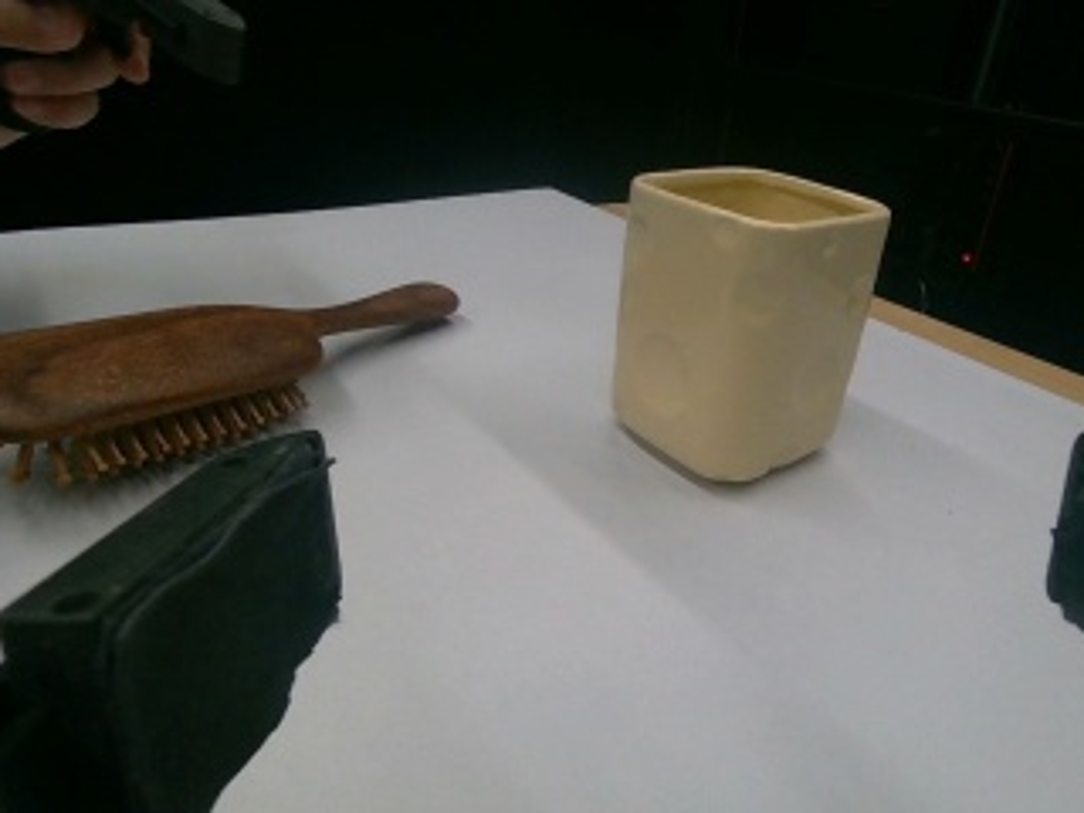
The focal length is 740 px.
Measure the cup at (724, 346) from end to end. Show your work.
Real size ≈ 13.5 cm
Endpoints: (693, 471), (768, 172)
Size in the image = √((768 - 693)² + (471 - 172)²) = 308 px
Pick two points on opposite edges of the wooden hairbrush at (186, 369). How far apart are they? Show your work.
Real size ≈ 5.6 cm
Endpoints: (178, 310), (199, 451)
Size in the image = √((199 - 178)² + (451 - 310)²) = 143 px
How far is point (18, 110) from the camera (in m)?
0.327
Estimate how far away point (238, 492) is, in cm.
7.1
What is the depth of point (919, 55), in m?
1.491
